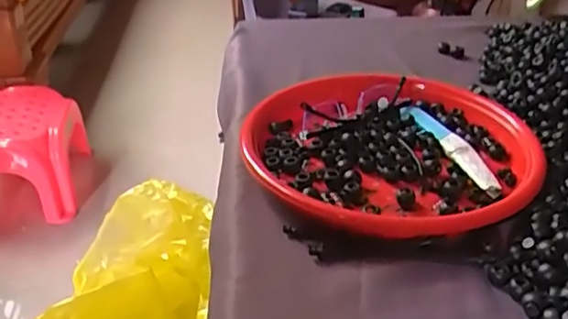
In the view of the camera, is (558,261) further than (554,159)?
No

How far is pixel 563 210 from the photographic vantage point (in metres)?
0.464

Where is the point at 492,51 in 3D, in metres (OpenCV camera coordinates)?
(0.272, -0.140, 0.794)

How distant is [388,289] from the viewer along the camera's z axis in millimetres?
419

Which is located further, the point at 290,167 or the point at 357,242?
the point at 290,167

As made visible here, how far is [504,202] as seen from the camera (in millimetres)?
464

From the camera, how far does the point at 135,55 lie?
8.123ft

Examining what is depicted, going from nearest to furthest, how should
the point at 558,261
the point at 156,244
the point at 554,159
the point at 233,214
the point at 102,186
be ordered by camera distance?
the point at 558,261 → the point at 233,214 → the point at 554,159 → the point at 156,244 → the point at 102,186

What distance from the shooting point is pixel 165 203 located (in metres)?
0.674

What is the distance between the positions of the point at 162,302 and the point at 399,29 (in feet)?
1.781

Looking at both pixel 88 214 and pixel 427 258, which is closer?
pixel 427 258

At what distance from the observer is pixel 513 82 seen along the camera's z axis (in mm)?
691

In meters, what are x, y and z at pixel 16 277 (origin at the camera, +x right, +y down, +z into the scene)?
(-0.621, 0.274, 1.415)

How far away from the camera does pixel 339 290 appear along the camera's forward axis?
419 mm

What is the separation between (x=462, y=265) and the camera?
441 millimetres

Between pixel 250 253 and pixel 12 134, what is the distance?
40.19 inches

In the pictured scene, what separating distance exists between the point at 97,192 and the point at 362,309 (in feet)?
4.142

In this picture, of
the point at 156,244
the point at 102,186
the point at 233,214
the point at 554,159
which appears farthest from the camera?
the point at 102,186

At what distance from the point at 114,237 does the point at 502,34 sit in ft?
1.862

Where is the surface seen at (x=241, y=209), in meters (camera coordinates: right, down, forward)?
(-0.035, 0.042, 0.506)

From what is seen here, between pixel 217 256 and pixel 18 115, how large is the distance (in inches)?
40.35

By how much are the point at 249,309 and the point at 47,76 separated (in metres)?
2.054

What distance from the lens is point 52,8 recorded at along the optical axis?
262.8 centimetres
